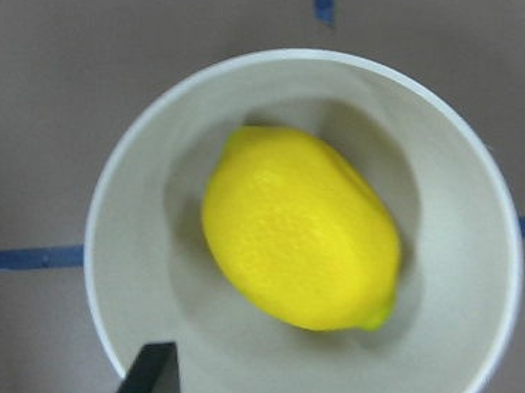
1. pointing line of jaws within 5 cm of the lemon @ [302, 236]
yes
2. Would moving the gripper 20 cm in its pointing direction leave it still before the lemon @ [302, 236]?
no
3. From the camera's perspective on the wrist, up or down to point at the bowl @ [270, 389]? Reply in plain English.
To point right at the bowl @ [270, 389], the image-frame shift for the gripper is down.
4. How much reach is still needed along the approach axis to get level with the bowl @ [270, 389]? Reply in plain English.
Only counting the approach direction, the bowl @ [270, 389] is forward of the fingertip plane by 11.3 cm.
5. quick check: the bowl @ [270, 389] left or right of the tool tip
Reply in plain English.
The bowl @ [270, 389] is positioned to the gripper's left.
